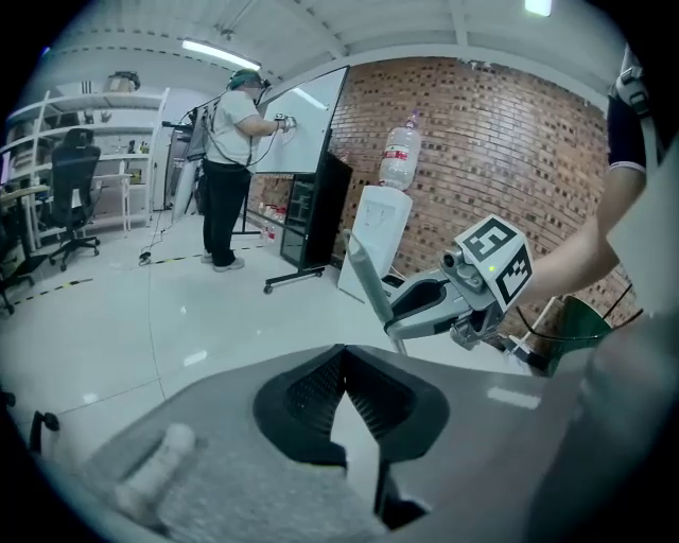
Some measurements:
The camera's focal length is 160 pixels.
Query: Seen from the camera, which is farther off, the spot at pixel (377, 333) or the spot at pixel (420, 373)?
Result: the spot at pixel (377, 333)
Query: please estimate depth for the spot at pixel (412, 362)
Result: 0.08 meters
Query: When you look at this picture and think about how far things are from the camera, which would you say is nearer, the spot at pixel (277, 154) or the spot at pixel (194, 231)?
Result: the spot at pixel (277, 154)
Query: What is the depth value of the spot at pixel (320, 287)?
Result: 1.29 meters
Query: Let me know the depth of the spot at pixel (404, 234).
Result: 1.31 meters
Query: I'd like to know the distance between the spot at pixel (194, 231) and the spot at pixel (277, 154).
Result: 1.56 meters
